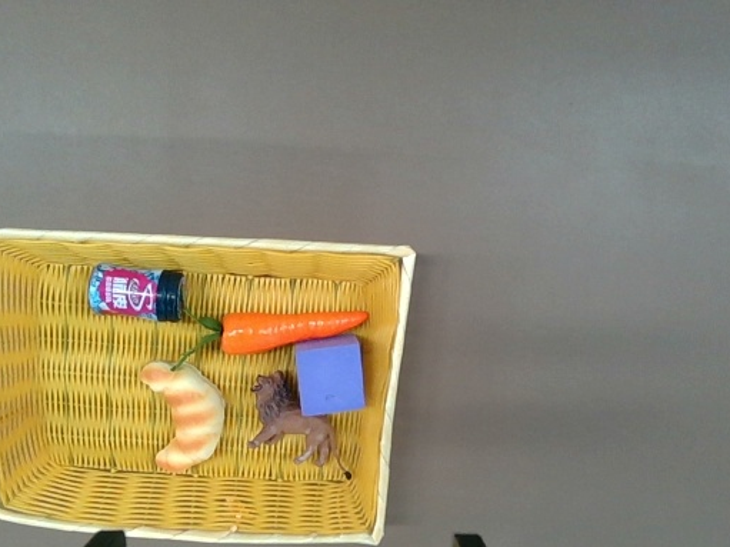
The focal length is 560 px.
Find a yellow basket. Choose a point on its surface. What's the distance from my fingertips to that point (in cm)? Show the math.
Where the fingertips would meet: at (295, 546), depth ≈ 16.4 cm
Yellow basket: at (73, 429), depth ≈ 57.2 cm
Ahead = object depth - fingertip depth = 57.2 - 16.4 = 40.8 cm
Right of the fingertips ≈ -25.8 cm
Down from the fingertips ≈ 2.8 cm
Distance = √(ahead² + right² + down²) = √(40.8² + (-25.8)² + 2.8²) = 48.4 cm
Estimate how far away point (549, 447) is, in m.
0.587
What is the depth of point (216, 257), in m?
0.494
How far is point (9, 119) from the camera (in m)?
0.503
